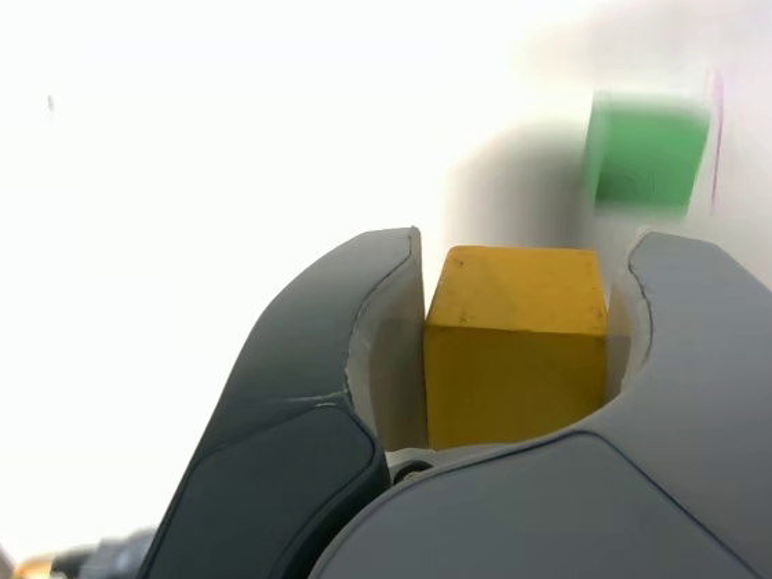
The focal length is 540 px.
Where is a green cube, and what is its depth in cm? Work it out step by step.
Pixel: (644, 150)
Opposite edges: (586, 148), (701, 160)
Size in the image = √((701 − 586)² + (160 − 148)²) = 116 px
Real size ≈ 4.7 cm
Depth = focal length × real size / size in the image = 540 × 4.7 / 116 = 21.9 cm
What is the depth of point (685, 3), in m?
0.227
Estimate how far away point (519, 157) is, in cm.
26.5
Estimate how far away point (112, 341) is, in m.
0.347
